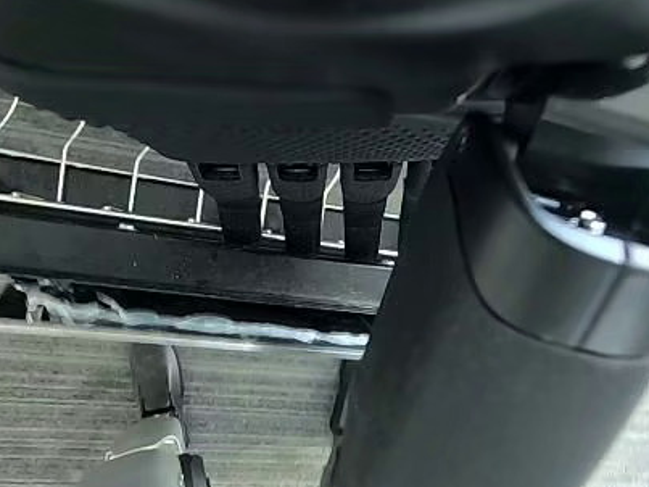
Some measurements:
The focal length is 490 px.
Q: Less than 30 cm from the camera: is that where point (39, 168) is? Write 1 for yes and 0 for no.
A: 1
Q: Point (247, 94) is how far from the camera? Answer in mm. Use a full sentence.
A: Relative to the camera, point (247, 94) sits at a depth of 62 mm.
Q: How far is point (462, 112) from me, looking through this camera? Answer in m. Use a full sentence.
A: From the viewpoint of this photo, point (462, 112) is 0.064 m away.
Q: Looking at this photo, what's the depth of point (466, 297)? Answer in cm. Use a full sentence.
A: Point (466, 297) lies at roughly 5.9 cm from the camera.
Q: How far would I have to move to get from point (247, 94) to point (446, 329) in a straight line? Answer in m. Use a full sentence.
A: The distance of point (247, 94) from point (446, 329) is about 0.039 m.
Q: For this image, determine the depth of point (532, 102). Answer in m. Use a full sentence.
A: Point (532, 102) has a depth from the camera of 0.053 m.
